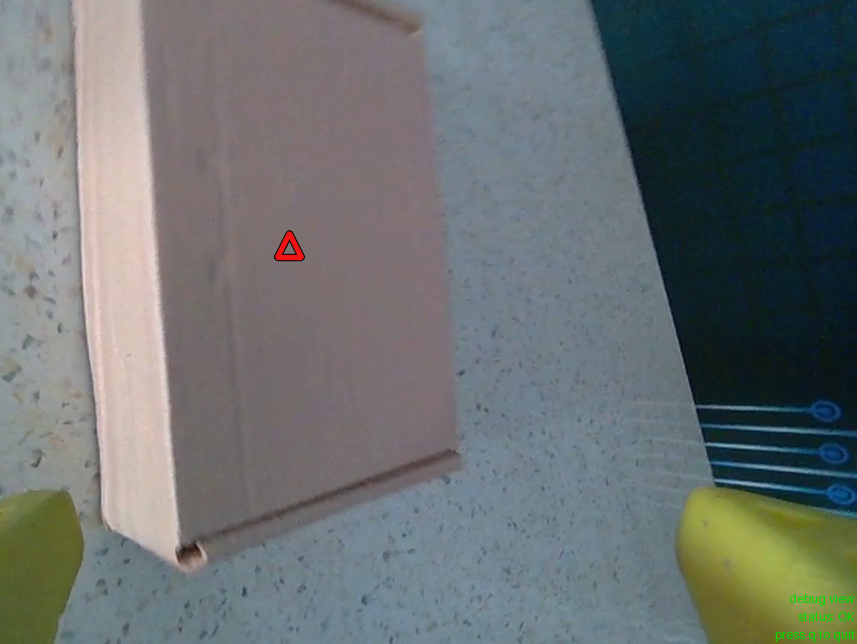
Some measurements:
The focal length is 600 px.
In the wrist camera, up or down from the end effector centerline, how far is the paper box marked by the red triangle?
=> You need 1.5 centimeters up.
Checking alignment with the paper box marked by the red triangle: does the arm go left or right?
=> left
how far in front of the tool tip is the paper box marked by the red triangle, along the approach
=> About 7.8 centimeters along the axis.
